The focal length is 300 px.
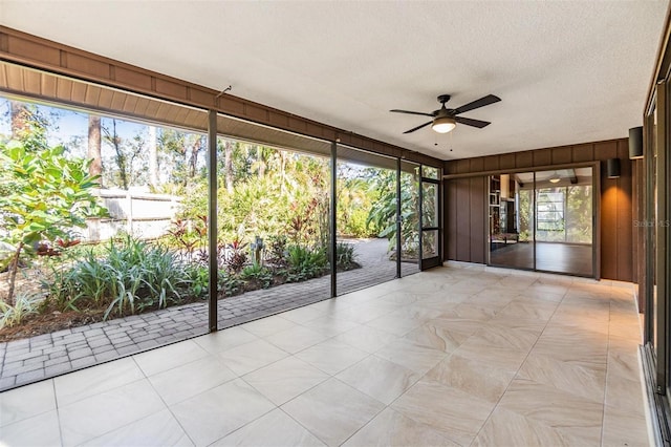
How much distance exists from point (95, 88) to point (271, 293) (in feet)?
11.7

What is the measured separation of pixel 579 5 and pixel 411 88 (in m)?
1.49

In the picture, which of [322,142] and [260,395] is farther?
[322,142]

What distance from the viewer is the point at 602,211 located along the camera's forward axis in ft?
18.1

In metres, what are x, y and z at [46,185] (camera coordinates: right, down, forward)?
(-3.51, -0.47, 3.62)

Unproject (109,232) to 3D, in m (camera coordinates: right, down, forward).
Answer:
(-3.29, 0.13, 4.34)

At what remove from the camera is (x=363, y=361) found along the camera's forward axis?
2689 millimetres

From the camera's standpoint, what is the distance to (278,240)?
251 inches

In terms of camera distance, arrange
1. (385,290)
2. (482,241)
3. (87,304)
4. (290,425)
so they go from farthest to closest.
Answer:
(482,241)
(385,290)
(87,304)
(290,425)

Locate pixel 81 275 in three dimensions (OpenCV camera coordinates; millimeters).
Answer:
(-3348, 683, 3926)

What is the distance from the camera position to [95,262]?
4.03 metres

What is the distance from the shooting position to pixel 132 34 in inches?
91.0

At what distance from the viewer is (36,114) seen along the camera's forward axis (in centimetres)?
366

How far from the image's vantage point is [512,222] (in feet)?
23.1

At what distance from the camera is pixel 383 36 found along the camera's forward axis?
2.31 meters

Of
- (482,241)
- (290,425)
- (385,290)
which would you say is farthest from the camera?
(482,241)

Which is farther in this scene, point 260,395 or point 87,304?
point 87,304

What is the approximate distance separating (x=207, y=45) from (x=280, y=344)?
281 centimetres

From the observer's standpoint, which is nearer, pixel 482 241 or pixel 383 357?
pixel 383 357

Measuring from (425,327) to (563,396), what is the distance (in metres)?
1.43

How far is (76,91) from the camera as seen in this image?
9.45ft

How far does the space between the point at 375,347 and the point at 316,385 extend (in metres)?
0.85

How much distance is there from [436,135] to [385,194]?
3.74 meters
